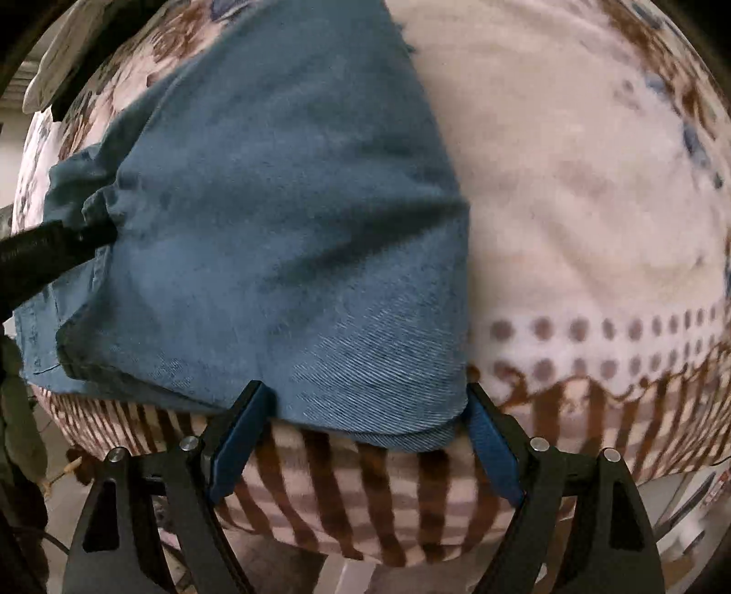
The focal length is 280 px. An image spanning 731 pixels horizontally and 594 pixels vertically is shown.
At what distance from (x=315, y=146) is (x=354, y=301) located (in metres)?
0.054

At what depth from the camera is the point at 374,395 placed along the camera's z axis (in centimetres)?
8.7

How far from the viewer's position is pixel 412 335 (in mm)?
83

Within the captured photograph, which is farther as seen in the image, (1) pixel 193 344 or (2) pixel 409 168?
(1) pixel 193 344

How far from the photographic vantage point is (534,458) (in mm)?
60

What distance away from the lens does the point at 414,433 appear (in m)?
0.086

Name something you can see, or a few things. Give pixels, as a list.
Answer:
- pale blanket (571, 192)
- blue denim pants (283, 220)

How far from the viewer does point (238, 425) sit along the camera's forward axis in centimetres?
8.3

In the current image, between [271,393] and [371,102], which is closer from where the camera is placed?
[371,102]

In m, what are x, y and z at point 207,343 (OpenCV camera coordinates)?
(-0.074, 0.017, 0.119)

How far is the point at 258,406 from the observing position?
10.1 cm

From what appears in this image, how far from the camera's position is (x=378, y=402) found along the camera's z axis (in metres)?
0.087

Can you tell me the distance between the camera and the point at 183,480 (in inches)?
1.99

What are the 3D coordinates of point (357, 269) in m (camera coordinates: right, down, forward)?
(-0.002, -0.012, 0.092)

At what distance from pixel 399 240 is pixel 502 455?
0.248 feet

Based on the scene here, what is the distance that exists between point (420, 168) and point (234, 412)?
104 millimetres

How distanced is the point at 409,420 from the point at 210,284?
100mm
